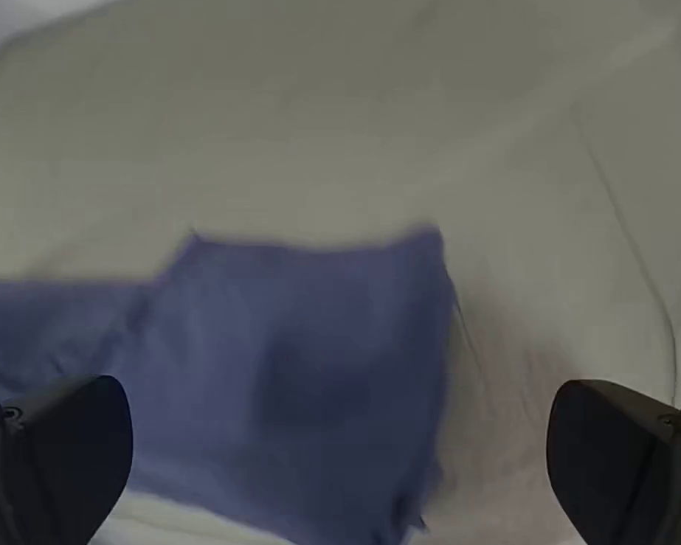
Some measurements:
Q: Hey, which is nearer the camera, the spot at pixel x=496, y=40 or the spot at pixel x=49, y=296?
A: The spot at pixel x=49, y=296
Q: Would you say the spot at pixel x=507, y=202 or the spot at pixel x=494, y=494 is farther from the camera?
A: The spot at pixel x=507, y=202
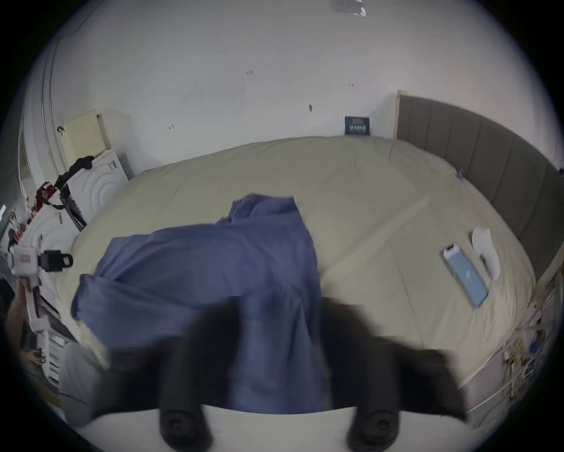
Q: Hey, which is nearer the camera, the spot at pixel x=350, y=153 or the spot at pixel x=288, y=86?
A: The spot at pixel x=350, y=153
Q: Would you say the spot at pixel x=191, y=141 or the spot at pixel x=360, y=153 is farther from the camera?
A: The spot at pixel x=191, y=141
